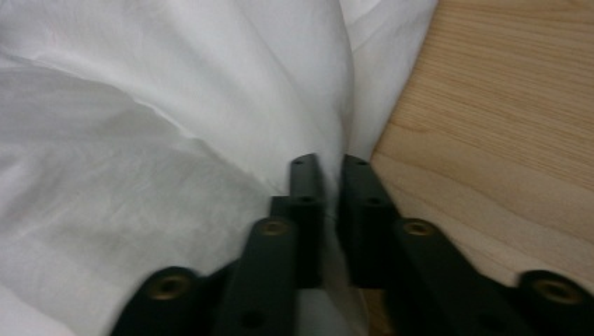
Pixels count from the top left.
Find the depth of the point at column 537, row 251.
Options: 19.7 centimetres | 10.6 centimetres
10.6 centimetres

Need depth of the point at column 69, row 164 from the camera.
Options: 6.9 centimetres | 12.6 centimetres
12.6 centimetres

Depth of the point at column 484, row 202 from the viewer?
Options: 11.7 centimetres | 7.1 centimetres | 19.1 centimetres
11.7 centimetres

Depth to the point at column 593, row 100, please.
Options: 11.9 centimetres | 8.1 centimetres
11.9 centimetres

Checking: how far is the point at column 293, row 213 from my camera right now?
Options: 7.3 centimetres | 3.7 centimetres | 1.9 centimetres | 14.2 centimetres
7.3 centimetres

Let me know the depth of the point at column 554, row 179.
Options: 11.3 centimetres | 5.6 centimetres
11.3 centimetres

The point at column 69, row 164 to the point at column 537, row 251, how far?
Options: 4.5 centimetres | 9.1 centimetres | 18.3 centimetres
18.3 centimetres

